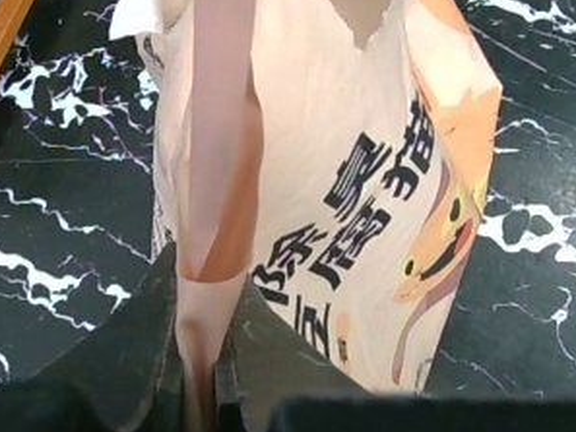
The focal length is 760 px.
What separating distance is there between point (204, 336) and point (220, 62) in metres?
0.039

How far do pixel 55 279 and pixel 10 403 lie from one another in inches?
16.08

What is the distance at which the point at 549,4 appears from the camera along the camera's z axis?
0.362 m

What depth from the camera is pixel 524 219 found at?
0.359 meters

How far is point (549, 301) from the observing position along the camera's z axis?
355 mm

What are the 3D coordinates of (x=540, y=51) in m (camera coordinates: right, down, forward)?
(0.117, -0.078, 0.362)

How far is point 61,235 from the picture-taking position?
1.390ft

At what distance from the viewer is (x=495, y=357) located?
0.359 m

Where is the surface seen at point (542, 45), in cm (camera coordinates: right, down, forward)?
(11.8, -8.0, 36.2)

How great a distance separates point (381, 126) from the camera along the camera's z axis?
181mm

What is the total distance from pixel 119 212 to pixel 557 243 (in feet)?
0.732

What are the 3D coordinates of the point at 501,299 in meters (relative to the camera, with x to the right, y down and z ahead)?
(0.096, 0.037, 0.360)

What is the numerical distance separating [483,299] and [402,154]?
182 millimetres

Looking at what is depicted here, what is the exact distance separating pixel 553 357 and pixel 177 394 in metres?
0.306

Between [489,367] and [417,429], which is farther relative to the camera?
[489,367]

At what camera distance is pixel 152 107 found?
41.2 cm

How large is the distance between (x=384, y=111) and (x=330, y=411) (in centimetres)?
15.1

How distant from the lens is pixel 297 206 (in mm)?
161

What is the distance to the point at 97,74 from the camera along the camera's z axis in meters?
0.424
